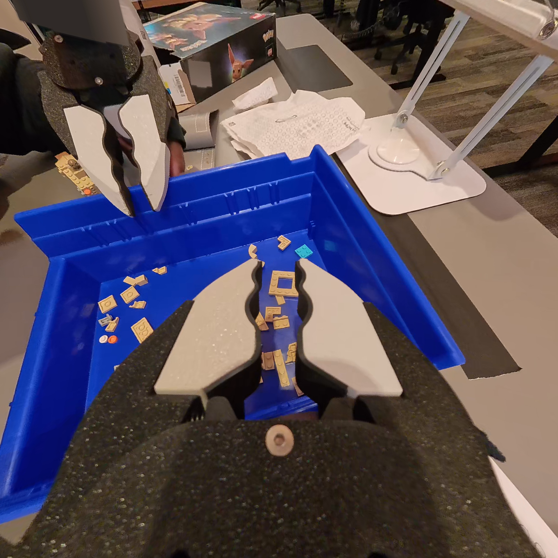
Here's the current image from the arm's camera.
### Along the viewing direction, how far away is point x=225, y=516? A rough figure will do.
roughly 4 centimeters

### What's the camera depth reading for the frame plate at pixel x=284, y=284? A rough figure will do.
roughly 27 centimeters

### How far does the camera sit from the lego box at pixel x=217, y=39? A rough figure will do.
roughly 47 centimeters

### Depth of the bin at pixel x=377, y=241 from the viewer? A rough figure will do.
roughly 17 centimeters

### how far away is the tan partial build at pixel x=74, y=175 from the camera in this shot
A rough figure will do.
roughly 32 centimeters

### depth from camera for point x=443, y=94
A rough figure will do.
roughly 207 centimeters

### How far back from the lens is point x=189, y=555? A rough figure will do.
roughly 4 centimeters

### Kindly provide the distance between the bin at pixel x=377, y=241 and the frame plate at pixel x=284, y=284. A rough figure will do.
roughly 12 centimeters

